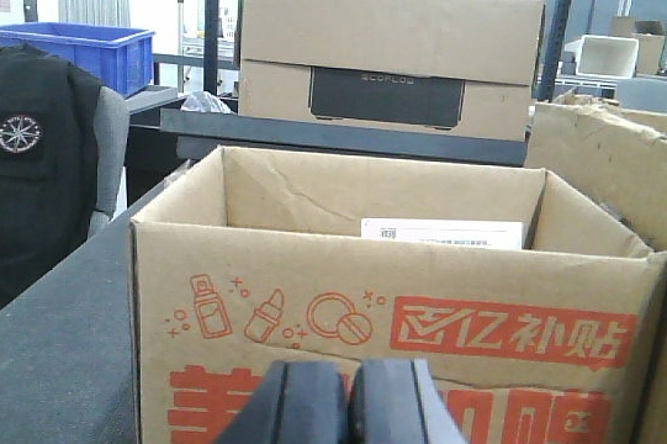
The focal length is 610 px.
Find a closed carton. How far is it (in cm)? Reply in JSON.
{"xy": [388, 62], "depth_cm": 88.0}
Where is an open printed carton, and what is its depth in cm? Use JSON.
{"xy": [388, 342], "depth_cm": 23.8}
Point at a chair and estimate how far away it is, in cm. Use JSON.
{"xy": [109, 153], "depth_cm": 117.2}
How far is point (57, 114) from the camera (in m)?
1.104
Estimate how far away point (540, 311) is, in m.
0.230
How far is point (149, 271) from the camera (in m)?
0.232
